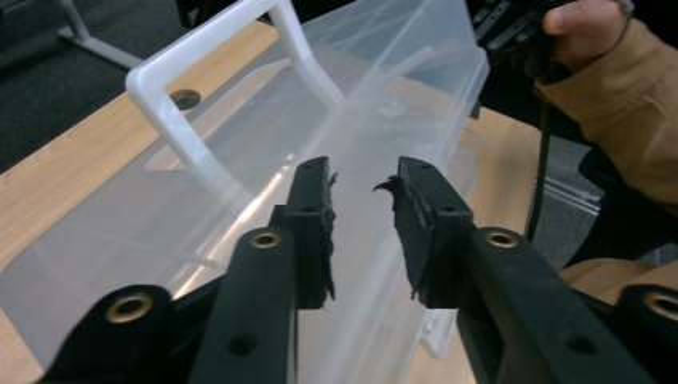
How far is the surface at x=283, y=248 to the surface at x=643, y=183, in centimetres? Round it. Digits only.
49
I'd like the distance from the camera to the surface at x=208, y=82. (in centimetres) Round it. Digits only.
56
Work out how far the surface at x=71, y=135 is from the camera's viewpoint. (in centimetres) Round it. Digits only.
47
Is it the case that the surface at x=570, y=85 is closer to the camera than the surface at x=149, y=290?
No.
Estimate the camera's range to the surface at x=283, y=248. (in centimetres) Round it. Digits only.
7
